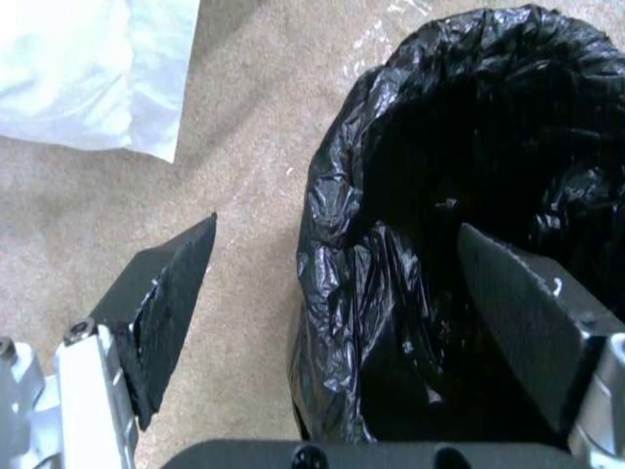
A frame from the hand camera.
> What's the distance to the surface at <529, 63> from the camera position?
213 mm
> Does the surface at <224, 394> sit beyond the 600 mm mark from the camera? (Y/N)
N
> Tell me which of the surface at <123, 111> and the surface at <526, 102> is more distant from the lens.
the surface at <123, 111>
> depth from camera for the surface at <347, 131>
164 mm
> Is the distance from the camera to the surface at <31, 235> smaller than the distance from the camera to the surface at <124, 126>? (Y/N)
N
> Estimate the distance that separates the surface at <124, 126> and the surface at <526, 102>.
330 mm
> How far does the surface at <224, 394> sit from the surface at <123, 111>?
261 mm
